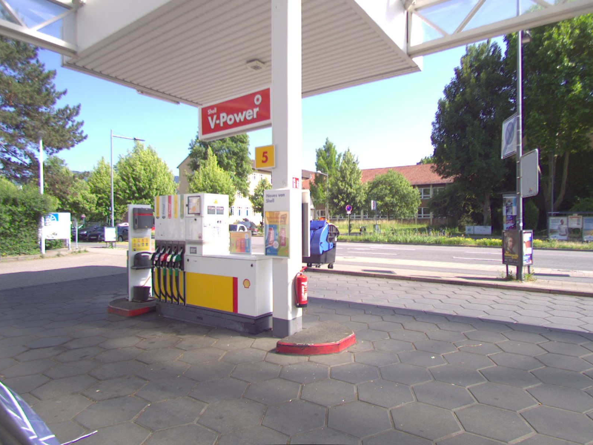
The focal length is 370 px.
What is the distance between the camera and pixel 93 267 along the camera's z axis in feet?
44.6

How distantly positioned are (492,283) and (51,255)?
60.2ft

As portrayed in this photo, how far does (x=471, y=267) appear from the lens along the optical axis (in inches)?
517

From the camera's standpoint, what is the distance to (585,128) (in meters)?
32.3

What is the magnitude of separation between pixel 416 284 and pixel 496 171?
30.7 meters

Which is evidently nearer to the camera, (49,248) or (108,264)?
(108,264)

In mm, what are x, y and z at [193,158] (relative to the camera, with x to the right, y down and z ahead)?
(-17818, -10691, 64869)

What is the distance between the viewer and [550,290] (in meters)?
7.53

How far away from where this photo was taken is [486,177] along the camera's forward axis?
118ft

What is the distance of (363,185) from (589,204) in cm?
2010

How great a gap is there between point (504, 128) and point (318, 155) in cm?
5012

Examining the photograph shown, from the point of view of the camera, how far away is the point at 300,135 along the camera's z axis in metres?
4.88

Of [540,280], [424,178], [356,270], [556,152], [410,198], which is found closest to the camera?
[540,280]

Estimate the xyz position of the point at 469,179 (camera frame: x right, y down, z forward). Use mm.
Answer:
(17842, -4302, 37487)

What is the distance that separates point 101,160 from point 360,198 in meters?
36.8

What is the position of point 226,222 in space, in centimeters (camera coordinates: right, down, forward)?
(-110, 0, 590)

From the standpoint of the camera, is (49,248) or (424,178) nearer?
(49,248)

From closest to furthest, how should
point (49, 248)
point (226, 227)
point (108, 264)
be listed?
point (226, 227) < point (108, 264) < point (49, 248)

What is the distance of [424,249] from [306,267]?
19439mm

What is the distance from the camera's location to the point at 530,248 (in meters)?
9.64

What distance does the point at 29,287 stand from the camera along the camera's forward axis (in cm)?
949

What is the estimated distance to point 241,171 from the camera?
219ft

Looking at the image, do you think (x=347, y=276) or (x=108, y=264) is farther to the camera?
(x=108, y=264)
